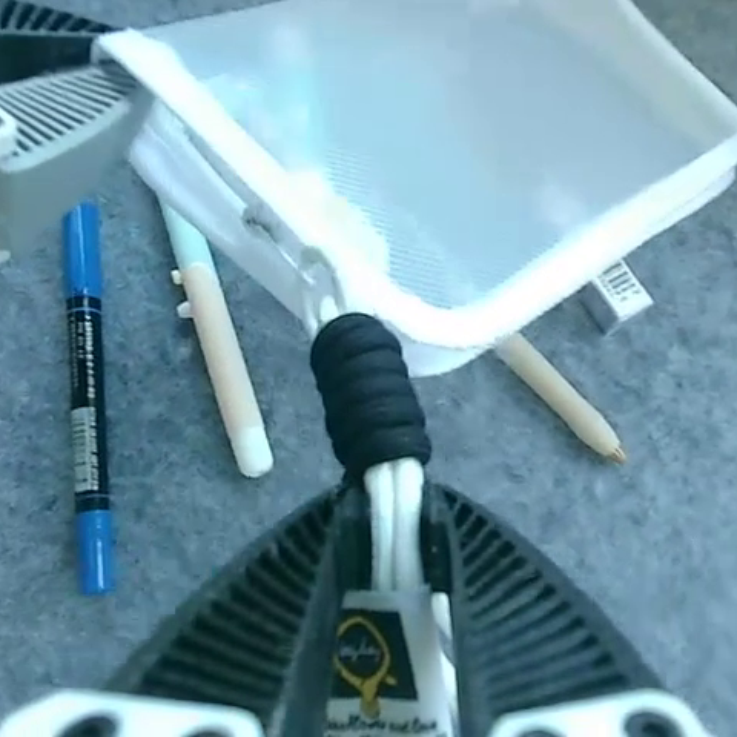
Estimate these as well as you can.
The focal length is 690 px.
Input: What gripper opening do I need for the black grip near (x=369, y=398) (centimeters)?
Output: About 1.7 centimeters across.
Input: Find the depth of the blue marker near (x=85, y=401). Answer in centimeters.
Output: 22.8 centimeters, roughly.
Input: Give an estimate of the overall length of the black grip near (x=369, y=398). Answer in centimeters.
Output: About 3.0 centimeters.
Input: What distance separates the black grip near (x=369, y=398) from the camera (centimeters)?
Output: I'd estimate 12.6 centimeters.
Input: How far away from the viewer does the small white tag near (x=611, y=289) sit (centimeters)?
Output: I'd estimate 25.2 centimeters.
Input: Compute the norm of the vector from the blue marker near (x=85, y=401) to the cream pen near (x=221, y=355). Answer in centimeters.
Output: Around 4.5 centimeters, point to point.
